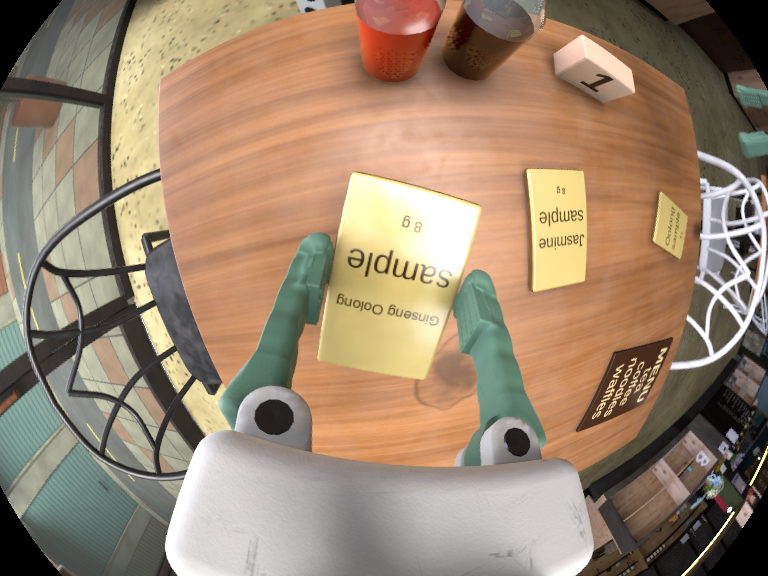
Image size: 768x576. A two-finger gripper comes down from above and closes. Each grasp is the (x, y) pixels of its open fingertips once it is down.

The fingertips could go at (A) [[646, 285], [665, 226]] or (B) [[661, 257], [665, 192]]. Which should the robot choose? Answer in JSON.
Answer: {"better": "B", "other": "finger_hits_object"}

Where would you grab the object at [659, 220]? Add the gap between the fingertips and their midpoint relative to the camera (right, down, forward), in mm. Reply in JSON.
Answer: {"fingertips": [[663, 259], [673, 198]], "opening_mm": 90, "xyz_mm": [392, -82, 194]}

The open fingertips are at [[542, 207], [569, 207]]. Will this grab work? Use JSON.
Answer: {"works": false, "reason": "too_narrow"}

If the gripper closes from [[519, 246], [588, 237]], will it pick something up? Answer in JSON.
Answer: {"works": true}

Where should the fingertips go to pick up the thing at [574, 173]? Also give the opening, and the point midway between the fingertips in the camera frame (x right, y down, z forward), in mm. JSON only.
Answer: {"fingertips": [[517, 232], [589, 225]], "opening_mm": 90, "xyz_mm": [157, -54, 196]}

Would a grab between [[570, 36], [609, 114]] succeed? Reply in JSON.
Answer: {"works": true}

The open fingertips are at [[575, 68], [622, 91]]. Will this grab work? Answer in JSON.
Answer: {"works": false, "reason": "finger_hits_object"}

